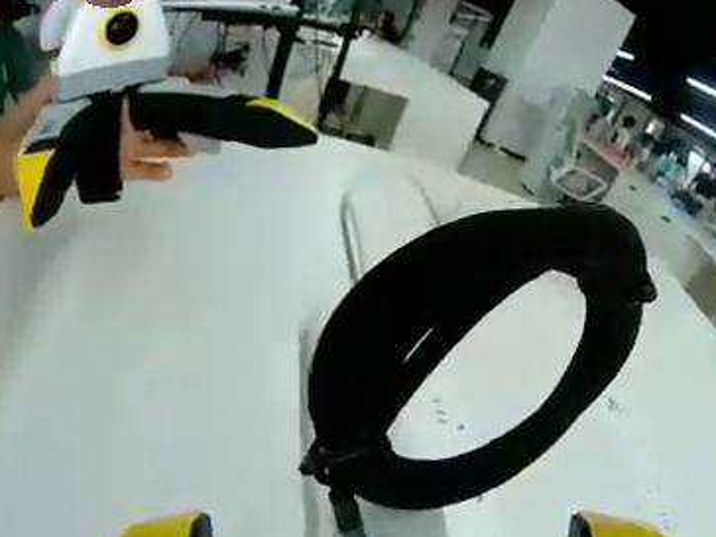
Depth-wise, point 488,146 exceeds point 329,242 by 153.3 in.
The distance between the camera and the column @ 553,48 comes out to 143.4 in.
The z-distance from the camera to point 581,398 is 4.5 in.
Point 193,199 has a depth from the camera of 15.3 in.
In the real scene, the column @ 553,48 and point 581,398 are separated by 185.6 in, point to point.
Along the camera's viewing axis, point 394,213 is 19.0 in out.
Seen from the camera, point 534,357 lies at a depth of 13.4 in.
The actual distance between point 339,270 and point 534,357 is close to 7.4 in.
